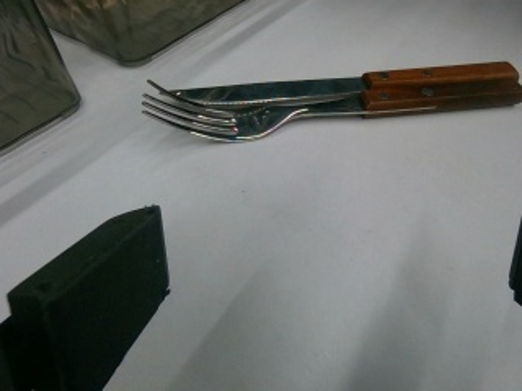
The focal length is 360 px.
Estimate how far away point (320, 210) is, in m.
0.150
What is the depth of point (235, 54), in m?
0.212
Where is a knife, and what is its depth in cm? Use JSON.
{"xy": [488, 75], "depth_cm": 20.0}
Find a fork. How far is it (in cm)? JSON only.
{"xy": [225, 126], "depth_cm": 17.0}
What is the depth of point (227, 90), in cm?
18.1
